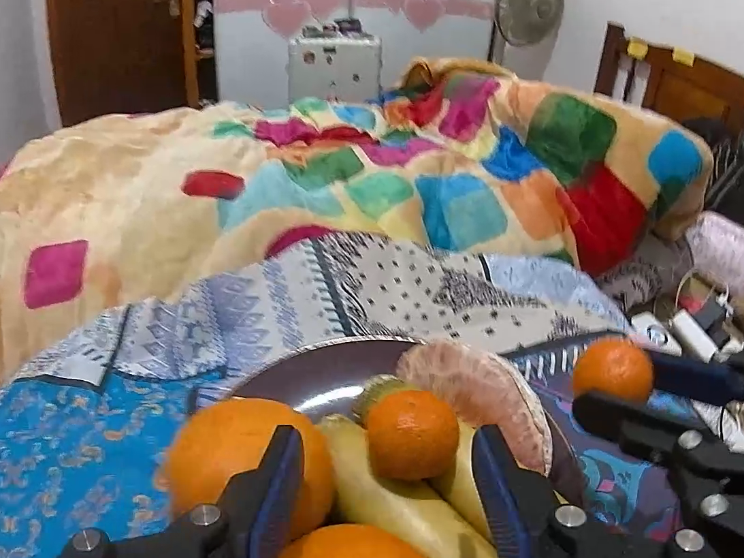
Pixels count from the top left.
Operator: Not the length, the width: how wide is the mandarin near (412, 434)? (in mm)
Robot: Measured across, the mandarin near (412, 434) comes to 35 millimetres.
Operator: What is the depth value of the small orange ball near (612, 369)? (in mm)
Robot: The range from the camera to the small orange ball near (612, 369) is 138 millimetres.
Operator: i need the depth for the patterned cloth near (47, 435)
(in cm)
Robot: The patterned cloth near (47, 435) has a depth from the camera of 19.2 centimetres.
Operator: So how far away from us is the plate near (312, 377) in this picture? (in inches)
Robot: The depth of the plate near (312, 377) is 9.3 inches.
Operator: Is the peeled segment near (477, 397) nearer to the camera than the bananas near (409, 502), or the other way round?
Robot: In the depth comparison of the bananas near (409, 502) and the peeled segment near (477, 397), the closer one is the bananas.
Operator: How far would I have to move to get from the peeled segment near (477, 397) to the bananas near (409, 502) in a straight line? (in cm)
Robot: Straight-line distance, the peeled segment near (477, 397) to the bananas near (409, 502): 7.1 centimetres.
